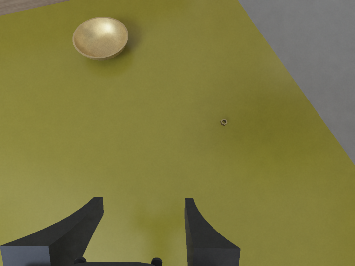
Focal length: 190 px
What distance separates the nut @ (225, 121) from the camera? Measure in mm. -> 321 millimetres
Please compute the straight-line distance between the bowl @ (100, 38) and the spot at (208, 165). Measure in mm. -> 313 millimetres
Tell me how far into the scene the bowl @ (100, 38) sits, measured from the camera. Measure in mm. -> 371 millimetres
Which has the larger distance to the camera, the spot at (308, 255) or the spot at (324, 167)? -> the spot at (324, 167)
distance from camera to the spot at (114, 249)? Measure in mm. -> 253 millimetres
